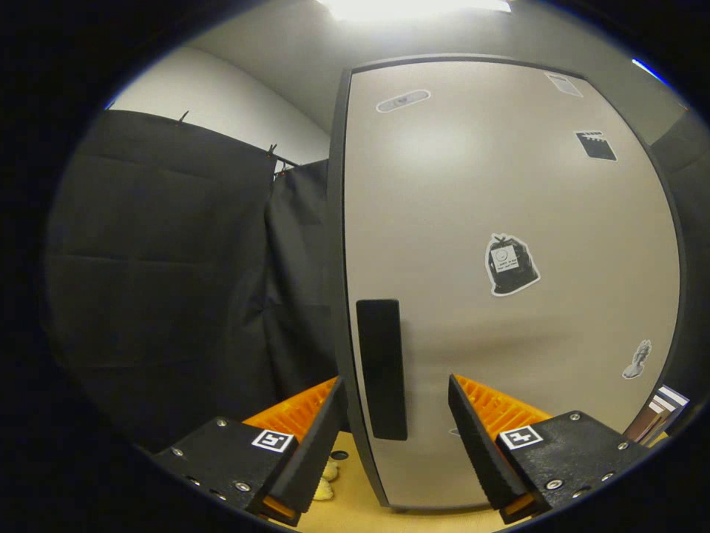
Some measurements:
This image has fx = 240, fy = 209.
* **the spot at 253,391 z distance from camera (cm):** 83.8
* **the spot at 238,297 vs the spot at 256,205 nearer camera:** spot at 238,297
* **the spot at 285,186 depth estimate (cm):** 124.1
